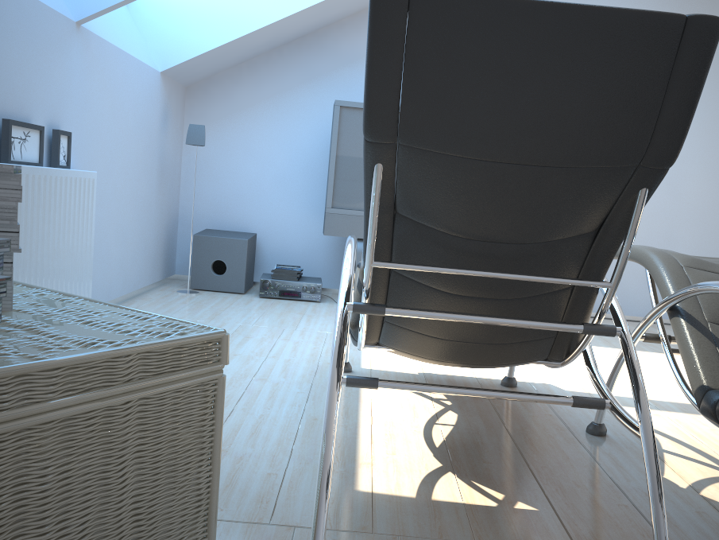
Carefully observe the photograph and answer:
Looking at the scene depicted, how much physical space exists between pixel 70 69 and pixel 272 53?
7.46 ft

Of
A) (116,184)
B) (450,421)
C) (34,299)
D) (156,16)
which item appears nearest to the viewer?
(34,299)

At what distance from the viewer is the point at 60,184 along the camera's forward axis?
3.14 metres

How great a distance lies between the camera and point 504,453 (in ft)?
7.62

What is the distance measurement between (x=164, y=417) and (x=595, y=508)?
127 cm

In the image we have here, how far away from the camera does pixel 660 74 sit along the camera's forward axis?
1512 mm

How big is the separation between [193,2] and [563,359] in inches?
148

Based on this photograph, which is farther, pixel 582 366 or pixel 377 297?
pixel 582 366

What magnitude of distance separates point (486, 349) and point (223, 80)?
13.3ft

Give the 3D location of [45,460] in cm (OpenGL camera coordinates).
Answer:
(-49, -30, -110)

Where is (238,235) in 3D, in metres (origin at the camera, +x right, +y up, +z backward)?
(-0.91, 0.26, -5.34)

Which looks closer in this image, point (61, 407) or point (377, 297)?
point (61, 407)

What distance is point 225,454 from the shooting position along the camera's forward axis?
82.8 inches

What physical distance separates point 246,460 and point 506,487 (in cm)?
77

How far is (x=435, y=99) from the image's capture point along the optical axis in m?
1.56

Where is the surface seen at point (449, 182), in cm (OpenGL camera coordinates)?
(22, 21, -169)

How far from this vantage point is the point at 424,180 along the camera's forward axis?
1701mm

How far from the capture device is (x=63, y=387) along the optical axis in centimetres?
111

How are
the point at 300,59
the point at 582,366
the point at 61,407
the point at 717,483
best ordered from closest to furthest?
the point at 61,407 < the point at 717,483 < the point at 582,366 < the point at 300,59

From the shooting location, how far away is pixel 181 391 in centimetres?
134

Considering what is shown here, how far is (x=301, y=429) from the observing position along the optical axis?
2.39 m

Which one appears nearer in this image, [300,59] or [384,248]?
[384,248]

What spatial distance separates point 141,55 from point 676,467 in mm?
3826
